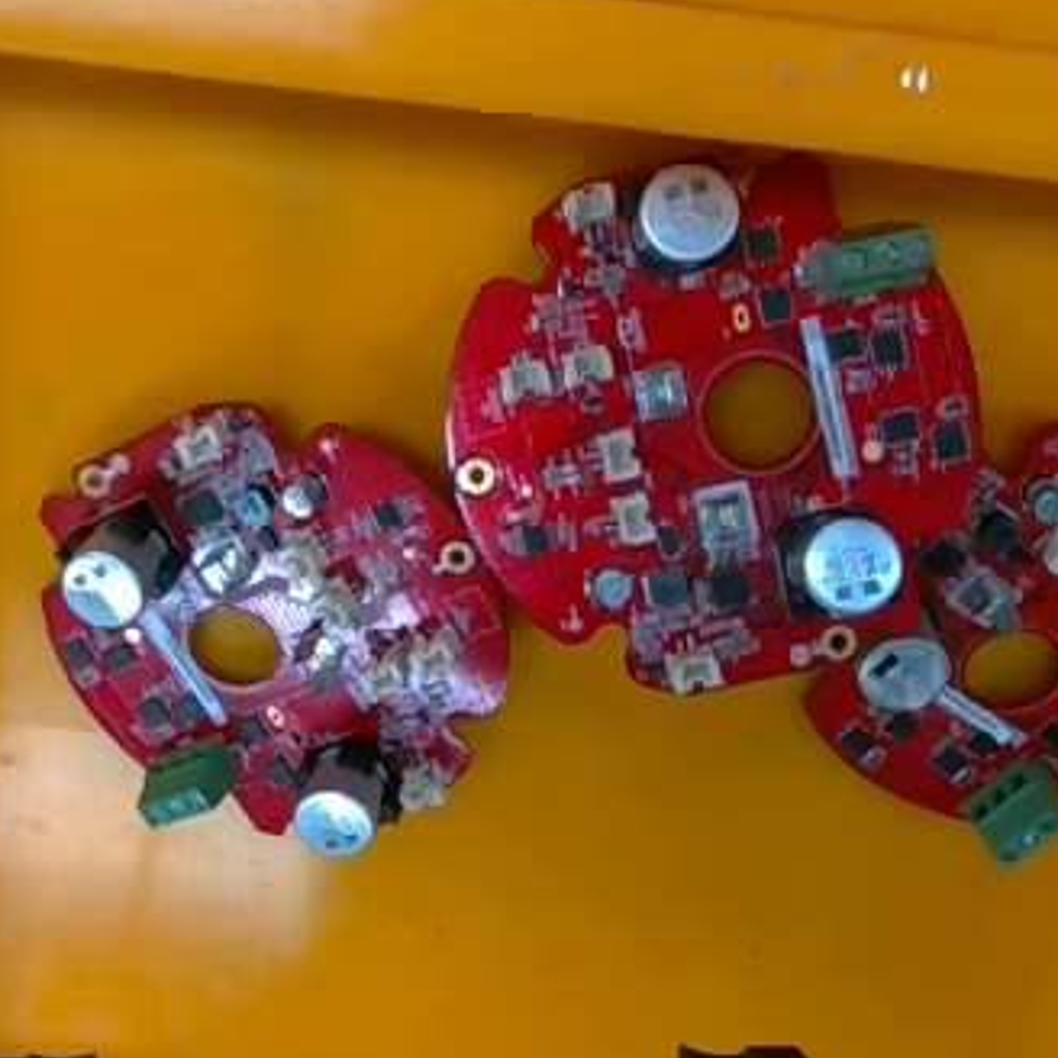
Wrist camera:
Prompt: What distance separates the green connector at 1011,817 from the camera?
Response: 9.8 in.

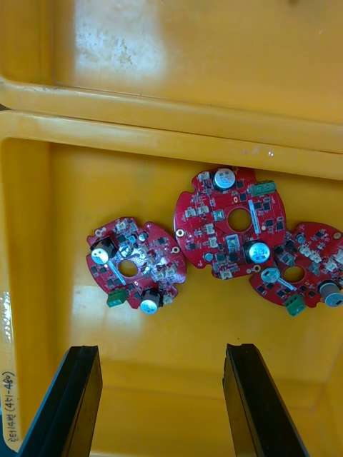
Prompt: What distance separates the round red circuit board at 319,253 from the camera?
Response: 9.5 in.

